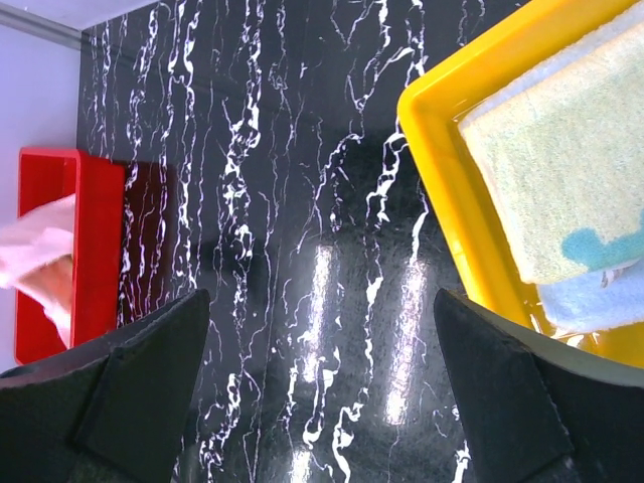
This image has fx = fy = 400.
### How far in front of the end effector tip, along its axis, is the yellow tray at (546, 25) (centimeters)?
About 17.3 centimeters along the axis.

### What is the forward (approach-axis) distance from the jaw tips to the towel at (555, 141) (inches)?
Around 4.8 inches forward.

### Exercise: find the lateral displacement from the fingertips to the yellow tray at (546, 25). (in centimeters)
13.7 centimeters right, approximately.

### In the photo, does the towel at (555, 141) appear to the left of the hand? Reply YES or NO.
NO

